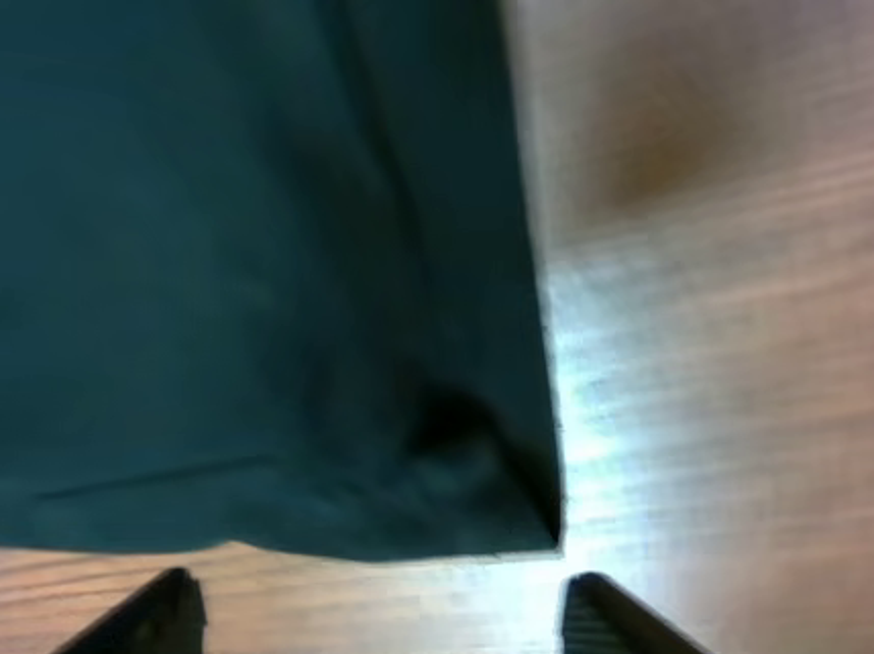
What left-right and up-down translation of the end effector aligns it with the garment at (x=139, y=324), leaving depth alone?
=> 5.7 cm to the left; 1.5 cm up
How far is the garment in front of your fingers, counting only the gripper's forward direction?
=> About 7.2 cm
